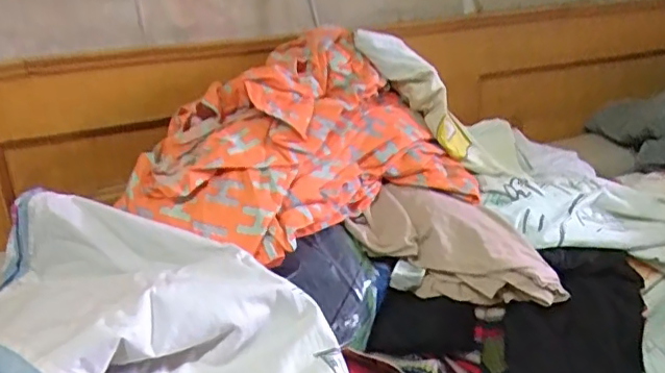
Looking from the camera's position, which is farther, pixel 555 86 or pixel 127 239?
pixel 555 86

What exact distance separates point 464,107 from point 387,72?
32.4cm

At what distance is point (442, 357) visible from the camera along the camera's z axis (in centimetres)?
68.5

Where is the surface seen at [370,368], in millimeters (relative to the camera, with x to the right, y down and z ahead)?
(39, 187, 591)

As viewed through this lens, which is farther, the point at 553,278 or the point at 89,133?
the point at 89,133

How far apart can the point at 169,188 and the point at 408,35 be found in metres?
0.50

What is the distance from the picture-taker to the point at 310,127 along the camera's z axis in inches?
27.68

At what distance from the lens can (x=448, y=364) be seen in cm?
67.1

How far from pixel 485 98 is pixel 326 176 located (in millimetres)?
536

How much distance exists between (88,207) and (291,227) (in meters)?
0.23

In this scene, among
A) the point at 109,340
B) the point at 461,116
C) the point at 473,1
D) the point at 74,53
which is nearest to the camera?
the point at 109,340

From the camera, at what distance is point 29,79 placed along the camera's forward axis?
0.75 metres

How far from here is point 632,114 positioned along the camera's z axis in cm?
101.7

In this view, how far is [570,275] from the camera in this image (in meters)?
0.68

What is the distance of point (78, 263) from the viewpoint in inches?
24.81

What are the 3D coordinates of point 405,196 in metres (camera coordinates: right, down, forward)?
(0.093, 0.013, 0.729)

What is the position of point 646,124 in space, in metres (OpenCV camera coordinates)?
(0.529, -0.104, 0.969)

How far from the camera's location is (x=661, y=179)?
887mm

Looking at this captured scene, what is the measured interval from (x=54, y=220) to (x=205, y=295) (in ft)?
0.82

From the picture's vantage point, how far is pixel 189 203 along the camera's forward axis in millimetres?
649

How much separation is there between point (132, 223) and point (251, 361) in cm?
21.5

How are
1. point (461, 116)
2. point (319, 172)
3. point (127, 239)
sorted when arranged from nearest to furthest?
1. point (127, 239)
2. point (319, 172)
3. point (461, 116)

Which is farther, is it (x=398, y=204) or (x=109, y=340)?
(x=398, y=204)
